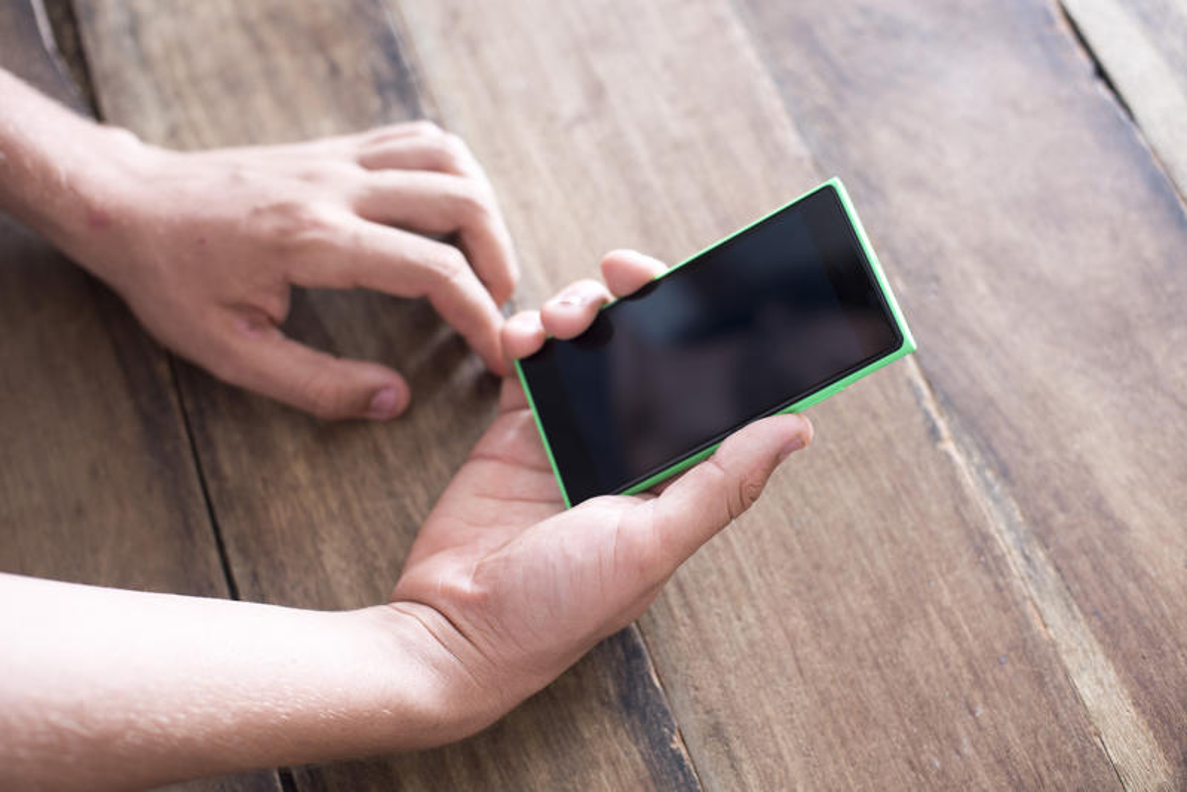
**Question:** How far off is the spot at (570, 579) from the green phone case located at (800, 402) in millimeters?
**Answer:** 94 mm

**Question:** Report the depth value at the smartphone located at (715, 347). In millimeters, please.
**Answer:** 402 mm

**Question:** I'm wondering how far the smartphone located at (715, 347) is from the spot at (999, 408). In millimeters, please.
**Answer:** 115 mm

